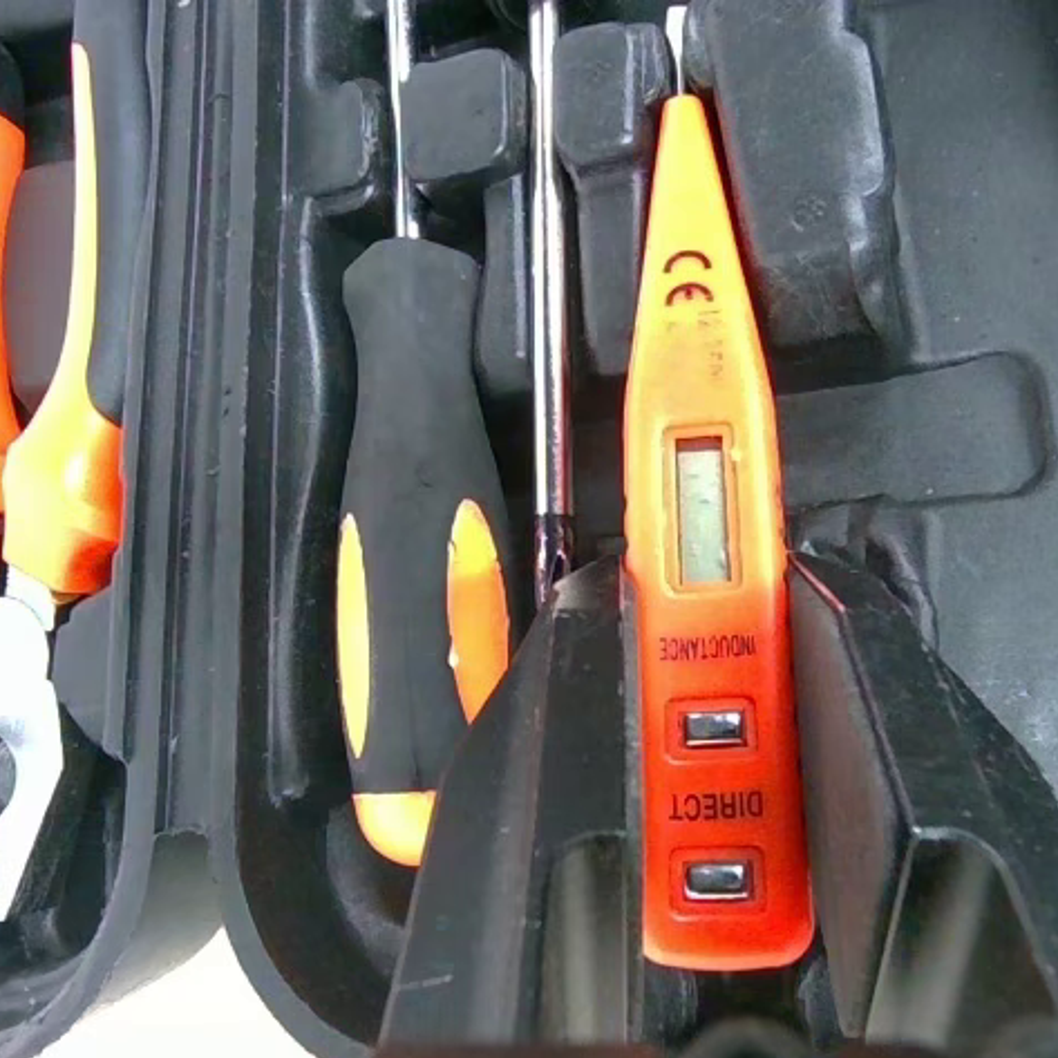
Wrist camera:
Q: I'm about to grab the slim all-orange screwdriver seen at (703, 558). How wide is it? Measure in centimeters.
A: 1.6 cm
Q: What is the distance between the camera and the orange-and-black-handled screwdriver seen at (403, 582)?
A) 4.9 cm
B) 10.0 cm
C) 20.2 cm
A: B) 10.0 cm
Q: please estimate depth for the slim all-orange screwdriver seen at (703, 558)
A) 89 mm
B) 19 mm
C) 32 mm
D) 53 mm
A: A) 89 mm
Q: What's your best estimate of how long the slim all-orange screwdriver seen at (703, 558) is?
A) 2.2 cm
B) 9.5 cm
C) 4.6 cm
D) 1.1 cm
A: B) 9.5 cm
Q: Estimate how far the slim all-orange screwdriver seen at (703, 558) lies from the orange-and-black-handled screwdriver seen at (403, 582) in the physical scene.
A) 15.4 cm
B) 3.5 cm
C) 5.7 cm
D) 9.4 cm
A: B) 3.5 cm
